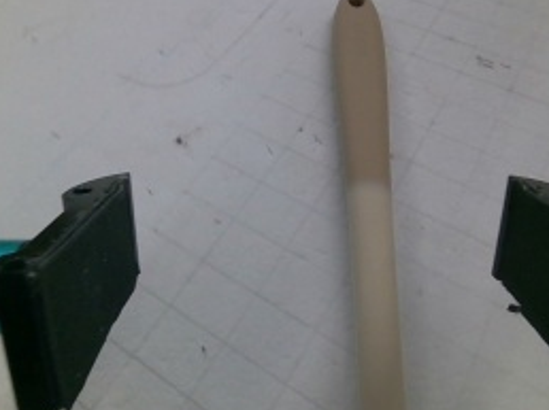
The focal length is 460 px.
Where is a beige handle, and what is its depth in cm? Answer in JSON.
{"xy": [358, 56], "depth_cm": 20.8}
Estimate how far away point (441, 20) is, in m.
0.23
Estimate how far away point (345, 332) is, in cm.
15.3
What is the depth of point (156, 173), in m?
0.19
